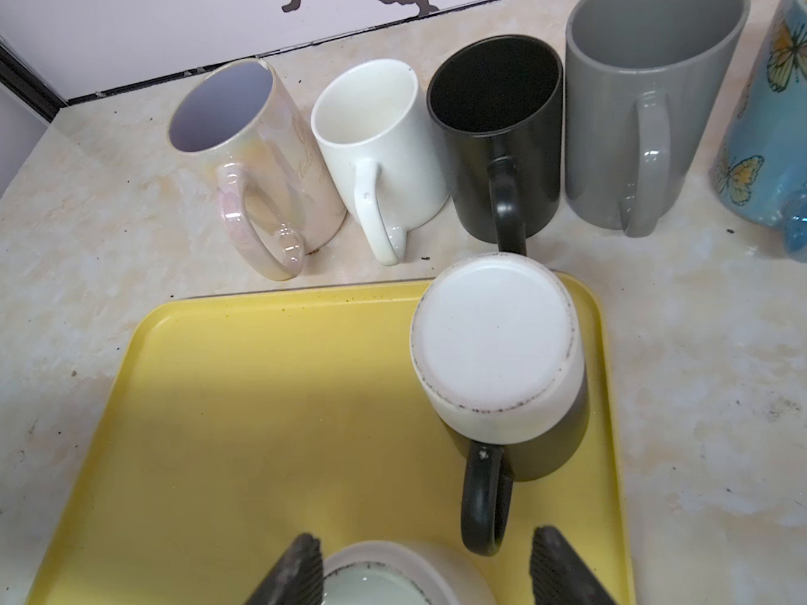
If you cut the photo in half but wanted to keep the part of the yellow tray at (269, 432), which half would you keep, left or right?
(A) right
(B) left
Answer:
(B) left
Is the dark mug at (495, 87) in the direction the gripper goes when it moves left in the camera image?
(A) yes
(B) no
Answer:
(B) no
